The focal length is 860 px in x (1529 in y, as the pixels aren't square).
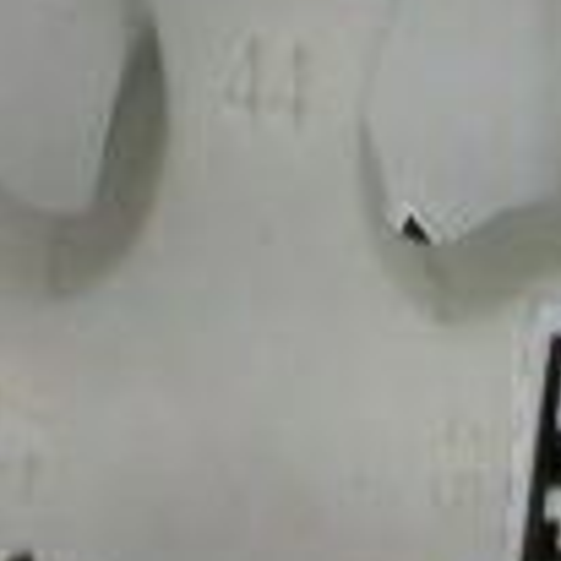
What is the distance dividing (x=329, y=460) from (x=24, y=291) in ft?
0.12

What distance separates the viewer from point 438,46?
214 millimetres

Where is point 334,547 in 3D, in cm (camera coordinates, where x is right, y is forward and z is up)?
(0.7, 10.6, -1.8)

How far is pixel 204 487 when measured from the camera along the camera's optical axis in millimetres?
103

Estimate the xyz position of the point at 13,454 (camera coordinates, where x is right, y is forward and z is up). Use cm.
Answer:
(-3.0, 10.0, -1.1)

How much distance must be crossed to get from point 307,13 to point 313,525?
0.117 ft

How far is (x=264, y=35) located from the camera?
3.62 inches

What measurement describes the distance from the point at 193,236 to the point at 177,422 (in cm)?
1.3

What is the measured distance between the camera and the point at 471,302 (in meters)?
0.10

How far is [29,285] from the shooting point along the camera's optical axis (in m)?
0.10

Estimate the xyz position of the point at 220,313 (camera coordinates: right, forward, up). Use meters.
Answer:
(-0.007, 0.099, -0.002)

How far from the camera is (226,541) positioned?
0.10 m

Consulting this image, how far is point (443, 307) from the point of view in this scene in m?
0.10

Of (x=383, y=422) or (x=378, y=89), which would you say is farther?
(x=378, y=89)

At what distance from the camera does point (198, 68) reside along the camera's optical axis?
3.64 inches

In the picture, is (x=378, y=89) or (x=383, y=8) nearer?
(x=383, y=8)

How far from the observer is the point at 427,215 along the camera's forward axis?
0.22m

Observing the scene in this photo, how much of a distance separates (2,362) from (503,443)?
0.06m

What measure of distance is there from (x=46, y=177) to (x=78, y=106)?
0.01 metres

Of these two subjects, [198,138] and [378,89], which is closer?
[198,138]
